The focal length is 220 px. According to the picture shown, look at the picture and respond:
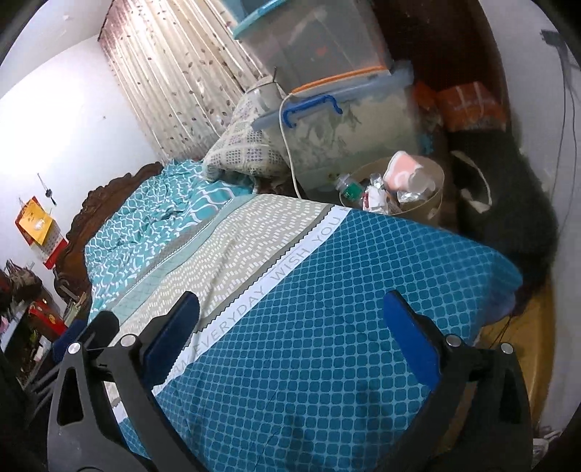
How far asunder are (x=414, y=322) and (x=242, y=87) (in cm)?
152.8

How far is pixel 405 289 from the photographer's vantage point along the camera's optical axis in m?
0.210

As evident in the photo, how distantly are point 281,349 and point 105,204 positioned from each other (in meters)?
2.387

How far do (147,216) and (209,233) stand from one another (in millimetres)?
1112

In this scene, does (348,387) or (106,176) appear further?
(106,176)

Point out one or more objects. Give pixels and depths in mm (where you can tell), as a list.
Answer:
- bed (327, 291): 264 mm
- round beige trash bin (434, 198): 315 mm
- pink-and-white wrapper (401, 171): 385 mm
- black bag (501, 203)
- green label (350, 189): 418 mm

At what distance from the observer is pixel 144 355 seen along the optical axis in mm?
60

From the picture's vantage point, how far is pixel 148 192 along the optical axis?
6.071 ft

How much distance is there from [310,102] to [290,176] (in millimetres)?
370

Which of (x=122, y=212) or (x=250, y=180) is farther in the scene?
(x=122, y=212)

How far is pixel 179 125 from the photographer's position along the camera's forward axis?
1699mm

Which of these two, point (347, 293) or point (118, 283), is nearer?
point (347, 293)

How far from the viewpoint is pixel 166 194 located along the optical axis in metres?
1.639

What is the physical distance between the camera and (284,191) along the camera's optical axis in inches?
29.28

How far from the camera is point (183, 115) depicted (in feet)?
5.145

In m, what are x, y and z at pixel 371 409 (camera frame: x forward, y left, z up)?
(0.135, -0.068, -0.147)

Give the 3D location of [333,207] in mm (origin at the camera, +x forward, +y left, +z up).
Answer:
(387, -76, 47)

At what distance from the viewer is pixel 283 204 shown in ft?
1.681
